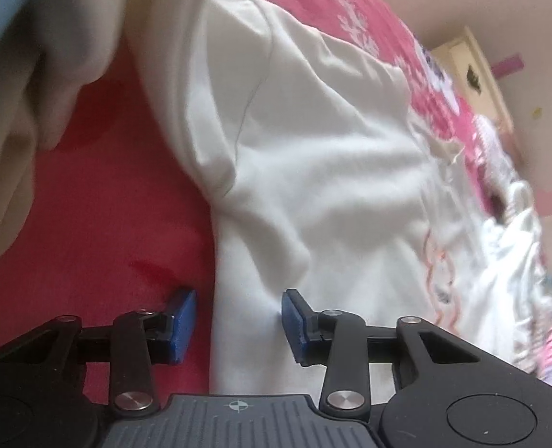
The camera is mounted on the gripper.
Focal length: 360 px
- For this image, determine the depth of point x=240, y=159.
- about 7.5 inches
- Point x=230, y=66 is it farther from camera than point x=384, y=130? (Y/N)
- N
- Point x=8, y=311 and point x=455, y=51: which one is nearer to the camera?
- point x=8, y=311
- Looking at this photo, what's the depth of point x=260, y=193?
- about 7.5 inches
- Is the gap between the camera and point x=369, y=145 smaller than 20 inches? (Y/N)
- Y
